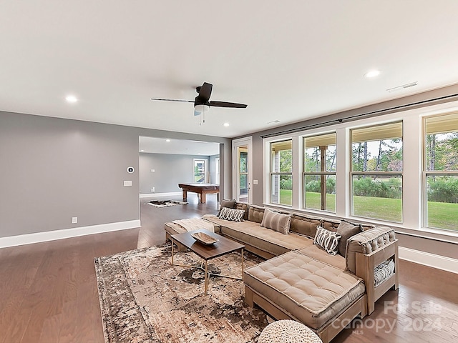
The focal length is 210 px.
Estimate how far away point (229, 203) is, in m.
4.627
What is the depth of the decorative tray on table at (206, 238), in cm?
288.9
